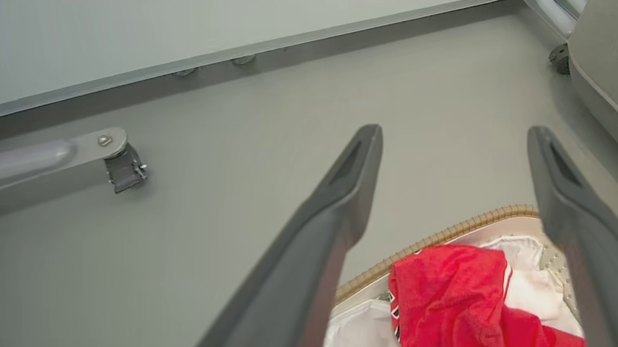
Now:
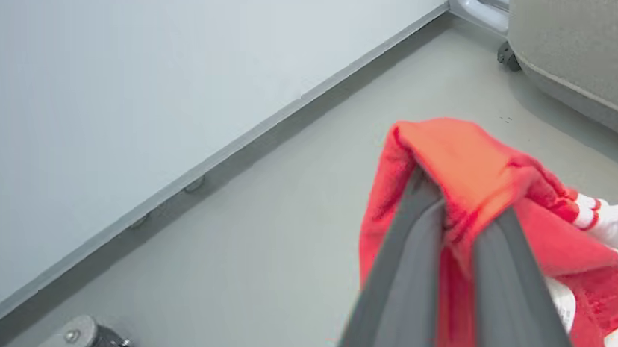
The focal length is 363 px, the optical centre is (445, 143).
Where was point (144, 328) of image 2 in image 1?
[159, 161]
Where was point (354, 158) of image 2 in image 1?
[391, 95]
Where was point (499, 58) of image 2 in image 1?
[551, 57]
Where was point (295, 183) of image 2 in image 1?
[331, 96]
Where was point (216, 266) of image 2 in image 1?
[237, 138]
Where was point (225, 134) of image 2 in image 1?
[289, 27]
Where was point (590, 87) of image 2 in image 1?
out of view
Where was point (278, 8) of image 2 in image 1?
out of view
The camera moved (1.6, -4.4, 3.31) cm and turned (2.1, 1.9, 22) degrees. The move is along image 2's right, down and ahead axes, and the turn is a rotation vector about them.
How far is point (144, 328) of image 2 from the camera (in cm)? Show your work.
Same point in image 1: (159, 161)
Lens distortion: too large to triangulate
Estimated depth ≈ 49.5 cm
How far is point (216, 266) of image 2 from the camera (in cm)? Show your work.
Same point in image 1: (237, 138)
Lens distortion: too large to triangulate
Estimated depth ≈ 54.3 cm
